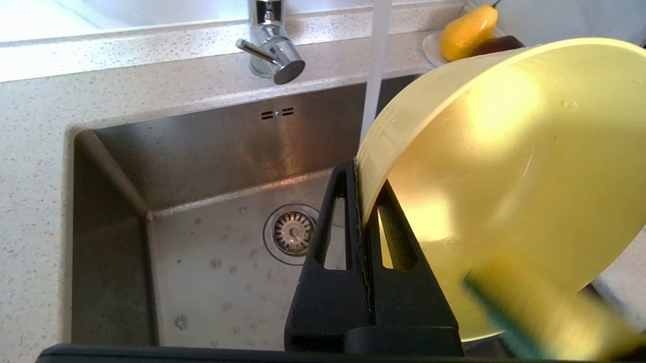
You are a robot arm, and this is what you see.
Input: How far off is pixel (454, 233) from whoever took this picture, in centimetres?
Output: 19.6 cm
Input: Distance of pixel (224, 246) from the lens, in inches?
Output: 20.6 in
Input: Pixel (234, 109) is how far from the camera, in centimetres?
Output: 43.2 cm
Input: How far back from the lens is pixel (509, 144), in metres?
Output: 0.177 m
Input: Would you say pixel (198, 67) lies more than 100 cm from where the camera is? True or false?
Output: false
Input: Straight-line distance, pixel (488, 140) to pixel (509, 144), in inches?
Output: 0.5 in
